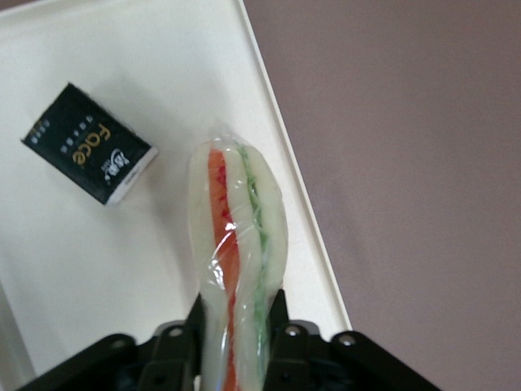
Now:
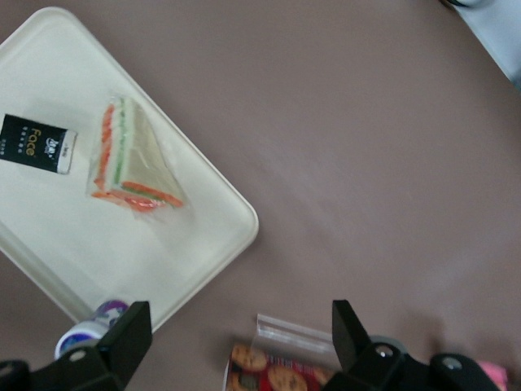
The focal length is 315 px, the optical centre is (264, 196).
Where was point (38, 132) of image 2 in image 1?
[106, 133]
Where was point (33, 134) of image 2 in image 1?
[97, 134]
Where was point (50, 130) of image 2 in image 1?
[126, 139]
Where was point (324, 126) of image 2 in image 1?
[505, 295]
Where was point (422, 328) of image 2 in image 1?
out of view
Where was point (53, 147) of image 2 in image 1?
[117, 167]
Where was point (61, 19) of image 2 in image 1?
out of view
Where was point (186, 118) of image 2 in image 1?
[325, 201]
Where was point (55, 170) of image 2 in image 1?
[104, 201]
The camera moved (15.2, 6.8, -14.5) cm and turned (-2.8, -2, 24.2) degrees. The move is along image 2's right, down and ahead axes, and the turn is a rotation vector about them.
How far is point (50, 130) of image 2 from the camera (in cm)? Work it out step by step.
In image 1: (126, 139)
Lens distortion: small
With the camera's turn undone = (126, 139) rotated by (2.8, 2, -24.2) degrees = (124, 183)
Parallax in x = 124 - 50 = 74 px
Pixels from centre = 124 - 264 = -140 px
Depth = (focal length * move right - pixels from centre * move ahead) / parallax = (315 * 15.2 - (-140) * (-14.5)) / 74 = (4788 - 2030) / 74 = 2758 / 74 = 37.3 cm
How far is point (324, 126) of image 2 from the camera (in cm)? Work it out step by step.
In image 1: (505, 295)
Lens distortion: small
With the camera's turn undone = (505, 295) rotated by (2.8, 2, -24.2) degrees = (538, 170)
Parallax in x = 538 - 324 = 214 px
Pixels from centre = 538 - 264 = 274 px
Depth = (focal length * move right - pixels from centre * move ahead) / parallax = (315 * 15.2 - 274 * (-14.5)) / 214 = (4788 - (-3973)) / 214 = 8761 / 214 = 40.9 cm
